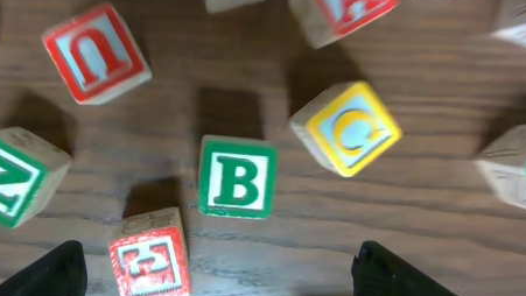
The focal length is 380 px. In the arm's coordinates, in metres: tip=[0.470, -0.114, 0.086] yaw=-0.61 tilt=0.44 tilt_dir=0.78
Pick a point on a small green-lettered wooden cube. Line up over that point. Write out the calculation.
Small green-lettered wooden cube: pixel (239, 159)
Where the gripper would land: (202, 210)
Offset right in the image ≈ 0.015 m
Offset up in the image ≈ 0.020 m
Image right, in the arm's axes = (cos(yaw), sin(yaw)) = (cos(-0.61), sin(-0.61)) = (0.820, -0.573)
Image up, in the arm's axes = (-sin(yaw), cos(yaw)) = (0.573, 0.820)
Move = offset right × image right + offset up × image up = 0.015 × (0.820, -0.573) + 0.020 × (0.573, 0.820) = (0.024, 0.008) m
Target = tip + move = (0.470, -0.114) + (0.024, 0.008) = (0.494, -0.106) m
Distance to move = √(0.024² + 0.008²) = 0.025 m
Lined up before moving (within 0.02 m)? 0.025 ≥ 0.02, so no
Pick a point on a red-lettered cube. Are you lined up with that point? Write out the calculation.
Red-lettered cube: pixel (148, 245)
Where the gripper would land: (202, 210)
Offset right in the image ≈ -0.021 m
Offset up in the image ≈ -0.015 m
Image right, in the arm's axes = (cos(yaw), sin(yaw)) = (cos(-0.61), sin(-0.61)) = (0.820, -0.573)
Image up, in the arm's axes = (-sin(yaw), cos(yaw)) = (0.573, 0.820)
Move = offset right × image right + offset up × image up = -0.021 × (0.820, -0.573) + (-0.015) × (0.573, 0.820) = (-0.026, 0.000) m
Target = tip + move = (0.470, -0.114) + (-0.026, 0.000) = (0.444, -0.114) m
Distance to move = √((-0.026)² + 0.000²) = 0.026 m
Lined up (within 0.02 m)? 0.026 ≥ 0.02, so no
